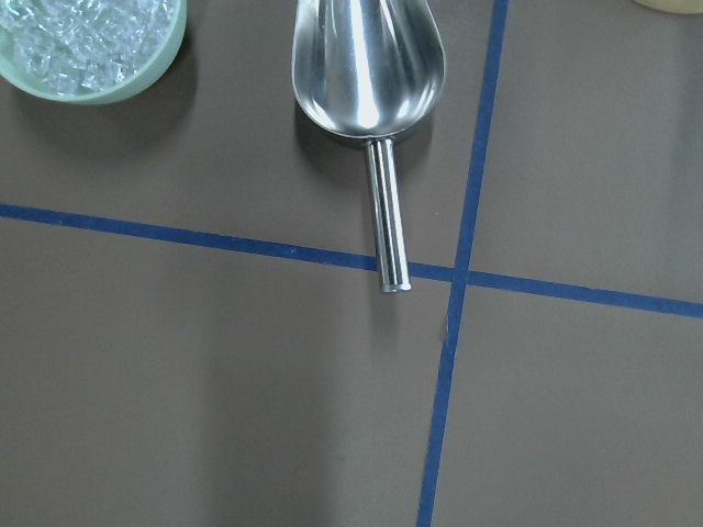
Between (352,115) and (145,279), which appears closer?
(352,115)

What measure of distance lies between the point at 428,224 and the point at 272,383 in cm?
15.6

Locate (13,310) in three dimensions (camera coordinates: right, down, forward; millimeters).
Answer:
(-244, 35, 364)

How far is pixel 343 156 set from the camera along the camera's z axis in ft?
1.17

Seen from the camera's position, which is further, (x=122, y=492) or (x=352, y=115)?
(x=122, y=492)

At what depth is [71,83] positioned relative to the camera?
32.7cm

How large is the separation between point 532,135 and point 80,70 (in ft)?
1.00

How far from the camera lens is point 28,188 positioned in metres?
0.37

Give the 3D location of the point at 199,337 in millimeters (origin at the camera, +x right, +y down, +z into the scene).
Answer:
(-108, 54, 359)

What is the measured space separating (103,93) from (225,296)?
5.91 inches

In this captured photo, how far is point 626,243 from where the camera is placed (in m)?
0.35

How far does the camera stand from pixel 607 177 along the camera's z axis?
35.1 centimetres

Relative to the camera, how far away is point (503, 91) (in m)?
0.35

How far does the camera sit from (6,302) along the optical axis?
365 mm

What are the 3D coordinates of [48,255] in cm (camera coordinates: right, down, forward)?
(-21.8, -0.5, 36.4)

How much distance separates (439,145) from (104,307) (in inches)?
10.39

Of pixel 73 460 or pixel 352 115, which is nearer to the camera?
pixel 352 115

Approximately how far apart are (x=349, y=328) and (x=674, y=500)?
0.25 meters

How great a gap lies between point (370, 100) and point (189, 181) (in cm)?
14.0

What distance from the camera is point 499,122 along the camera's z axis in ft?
1.16

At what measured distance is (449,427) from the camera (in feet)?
1.15
